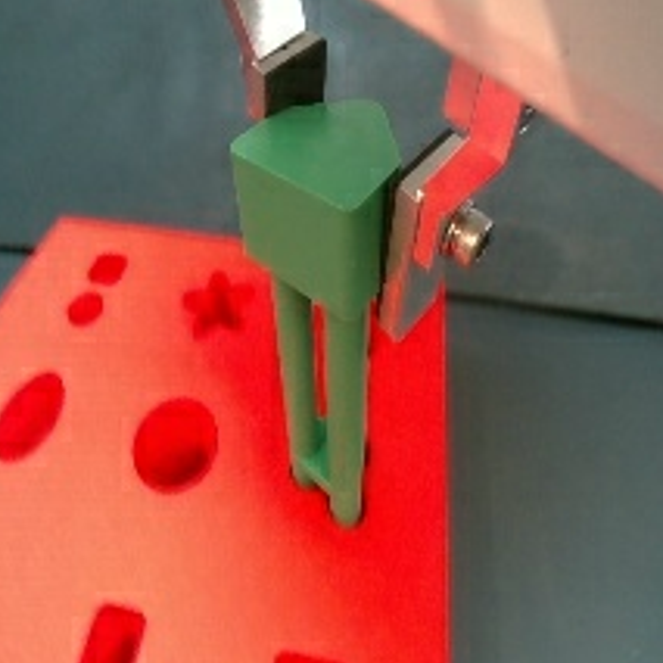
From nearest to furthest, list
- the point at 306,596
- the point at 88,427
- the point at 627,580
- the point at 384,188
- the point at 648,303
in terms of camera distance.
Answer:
the point at 384,188 < the point at 306,596 < the point at 88,427 < the point at 627,580 < the point at 648,303

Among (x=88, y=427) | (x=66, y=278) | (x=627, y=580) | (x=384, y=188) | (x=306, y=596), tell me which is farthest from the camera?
(x=66, y=278)

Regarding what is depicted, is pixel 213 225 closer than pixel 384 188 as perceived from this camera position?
No

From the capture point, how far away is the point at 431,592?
171 millimetres

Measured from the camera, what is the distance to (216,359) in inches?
9.02

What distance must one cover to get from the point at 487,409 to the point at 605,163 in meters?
0.144

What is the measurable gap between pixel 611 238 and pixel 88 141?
0.355 m

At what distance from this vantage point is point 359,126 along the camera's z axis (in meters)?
0.130

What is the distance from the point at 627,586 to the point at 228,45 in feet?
1.075

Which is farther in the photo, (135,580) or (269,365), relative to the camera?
(269,365)

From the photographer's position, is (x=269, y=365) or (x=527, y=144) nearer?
(x=269, y=365)

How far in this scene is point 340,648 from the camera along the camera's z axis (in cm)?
16.0

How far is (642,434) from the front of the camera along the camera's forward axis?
0.903 feet

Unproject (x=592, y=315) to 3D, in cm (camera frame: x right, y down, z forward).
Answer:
(17.2, -0.8, 32.6)

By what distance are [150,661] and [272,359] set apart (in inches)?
4.26

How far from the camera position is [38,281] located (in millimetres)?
258

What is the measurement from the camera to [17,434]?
8.58 inches

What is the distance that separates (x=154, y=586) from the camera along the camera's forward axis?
6.65 inches

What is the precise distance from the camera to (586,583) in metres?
0.227

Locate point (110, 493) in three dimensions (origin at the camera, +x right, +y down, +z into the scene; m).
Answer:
(-0.088, 0.048, 0.189)

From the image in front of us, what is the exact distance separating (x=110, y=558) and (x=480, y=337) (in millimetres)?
232

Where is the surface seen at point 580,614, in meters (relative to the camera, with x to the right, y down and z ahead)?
(0.111, 0.095, 0.219)

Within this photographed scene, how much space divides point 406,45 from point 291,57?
21.7cm
